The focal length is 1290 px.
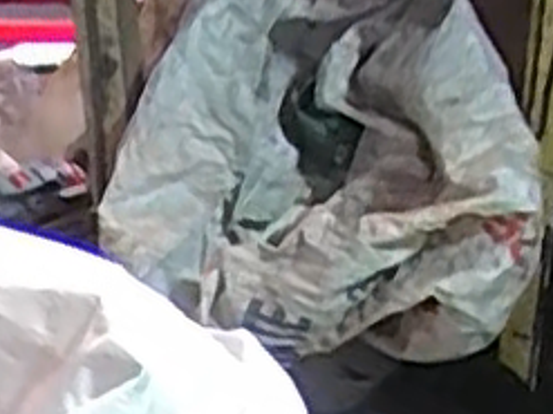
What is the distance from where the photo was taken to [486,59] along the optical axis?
0.759 metres

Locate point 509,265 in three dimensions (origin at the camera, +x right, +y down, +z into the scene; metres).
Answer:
(0.139, 0.035, 0.768)

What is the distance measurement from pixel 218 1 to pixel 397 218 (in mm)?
178

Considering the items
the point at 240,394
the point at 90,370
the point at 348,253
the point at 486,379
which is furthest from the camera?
the point at 486,379

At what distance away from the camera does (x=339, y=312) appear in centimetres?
77.1

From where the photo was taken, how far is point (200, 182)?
0.815m

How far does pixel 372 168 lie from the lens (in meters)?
0.853

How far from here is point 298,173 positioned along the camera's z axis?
2.968ft

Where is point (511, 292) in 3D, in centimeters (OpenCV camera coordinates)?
(14.4, 5.2, 79.0)

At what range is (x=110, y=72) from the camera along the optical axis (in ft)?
2.673

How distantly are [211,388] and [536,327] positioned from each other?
0.494 meters

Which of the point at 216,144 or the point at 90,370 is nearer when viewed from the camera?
the point at 90,370

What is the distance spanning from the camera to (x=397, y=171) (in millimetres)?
843

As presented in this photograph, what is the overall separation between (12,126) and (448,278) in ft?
1.756

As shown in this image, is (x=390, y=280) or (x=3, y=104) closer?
(x=390, y=280)

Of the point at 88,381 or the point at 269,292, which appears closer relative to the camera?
the point at 88,381

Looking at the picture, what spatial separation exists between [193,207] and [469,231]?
0.580 feet

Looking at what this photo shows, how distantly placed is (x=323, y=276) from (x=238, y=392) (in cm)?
28.9

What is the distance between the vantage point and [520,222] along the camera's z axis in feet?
2.451

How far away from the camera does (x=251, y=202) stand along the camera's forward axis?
2.734 feet

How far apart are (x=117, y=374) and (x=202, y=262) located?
1.273 feet

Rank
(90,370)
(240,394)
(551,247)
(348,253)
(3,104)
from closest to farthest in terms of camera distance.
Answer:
1. (90,370)
2. (240,394)
3. (348,253)
4. (551,247)
5. (3,104)

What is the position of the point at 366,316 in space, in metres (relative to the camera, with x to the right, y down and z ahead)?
(0.055, 0.068, 0.790)
